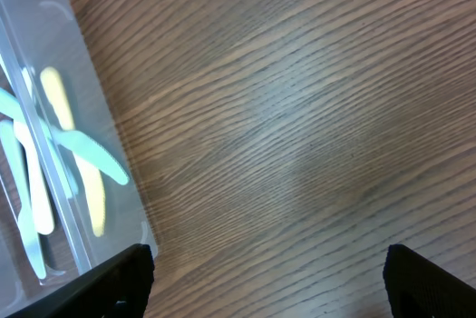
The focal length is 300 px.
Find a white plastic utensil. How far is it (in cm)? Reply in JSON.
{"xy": [43, 221], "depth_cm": 30.9}
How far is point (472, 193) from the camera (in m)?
0.23
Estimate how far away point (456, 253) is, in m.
0.24
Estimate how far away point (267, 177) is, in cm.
26.8
